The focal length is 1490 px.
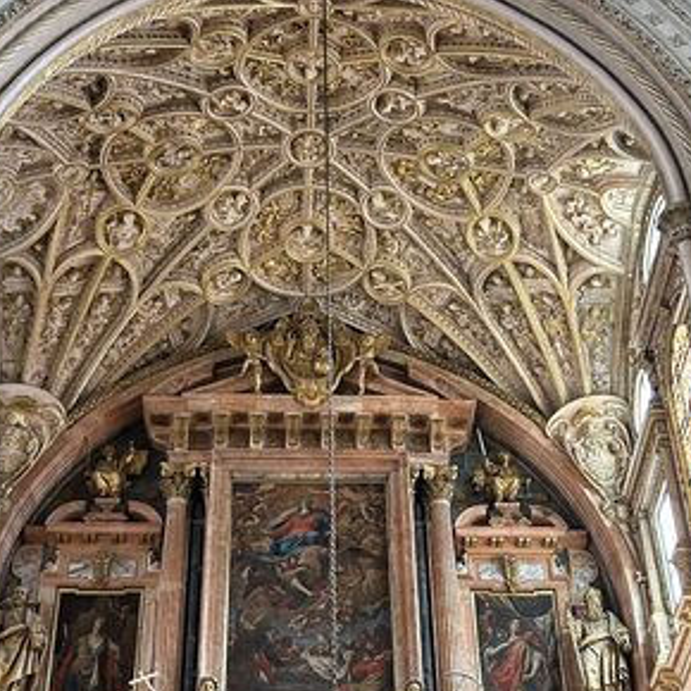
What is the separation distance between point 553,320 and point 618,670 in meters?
4.48

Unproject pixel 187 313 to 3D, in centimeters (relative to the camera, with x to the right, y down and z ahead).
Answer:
(-205, -40, 1940)

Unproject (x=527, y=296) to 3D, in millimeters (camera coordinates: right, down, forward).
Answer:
(2275, -599, 18688)

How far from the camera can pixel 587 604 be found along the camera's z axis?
57.6ft

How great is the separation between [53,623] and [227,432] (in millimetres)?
3304

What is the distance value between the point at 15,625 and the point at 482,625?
5495 millimetres

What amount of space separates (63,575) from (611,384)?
23.6ft

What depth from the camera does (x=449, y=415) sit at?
62.6ft

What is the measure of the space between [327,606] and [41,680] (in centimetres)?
343

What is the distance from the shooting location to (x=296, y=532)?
18330mm

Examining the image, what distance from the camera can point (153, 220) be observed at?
18.3 metres

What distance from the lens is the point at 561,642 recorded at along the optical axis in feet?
57.4

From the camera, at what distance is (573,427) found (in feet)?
61.4

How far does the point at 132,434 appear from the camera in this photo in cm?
1945

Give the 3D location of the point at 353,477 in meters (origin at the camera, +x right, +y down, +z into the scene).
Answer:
(0.11, 1.68, 18.82)

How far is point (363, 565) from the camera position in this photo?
1803 centimetres

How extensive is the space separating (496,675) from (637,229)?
5.53 meters

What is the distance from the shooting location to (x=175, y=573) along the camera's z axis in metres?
17.8
